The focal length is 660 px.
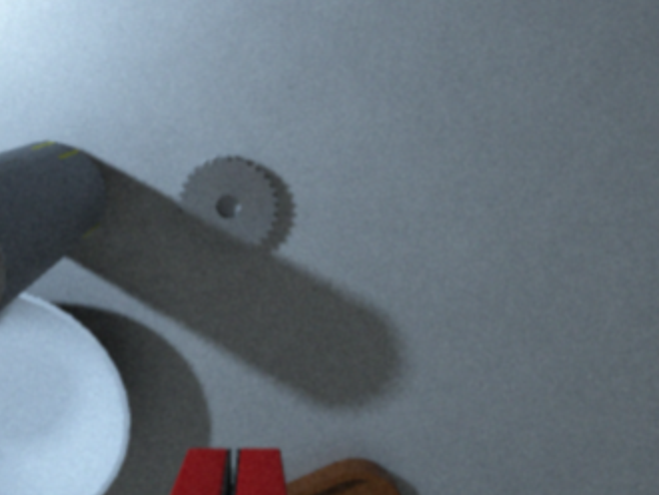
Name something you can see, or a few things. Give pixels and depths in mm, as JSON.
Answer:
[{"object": "gear", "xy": [238, 186], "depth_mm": 325}]

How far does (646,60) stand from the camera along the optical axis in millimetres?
332

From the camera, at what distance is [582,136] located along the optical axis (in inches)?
13.36

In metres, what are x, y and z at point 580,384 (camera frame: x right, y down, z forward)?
(0.138, 0.076, 0.375)

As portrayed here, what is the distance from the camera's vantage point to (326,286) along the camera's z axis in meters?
0.35

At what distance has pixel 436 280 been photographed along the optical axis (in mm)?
354

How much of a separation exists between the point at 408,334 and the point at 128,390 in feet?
0.51

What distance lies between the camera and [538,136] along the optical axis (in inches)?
13.29

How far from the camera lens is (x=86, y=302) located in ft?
1.13

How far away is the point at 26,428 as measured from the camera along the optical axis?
0.35 metres

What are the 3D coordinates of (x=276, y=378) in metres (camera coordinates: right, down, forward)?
(-0.029, 0.071, 0.362)

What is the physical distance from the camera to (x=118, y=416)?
0.33 meters

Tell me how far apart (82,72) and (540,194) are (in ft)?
0.77
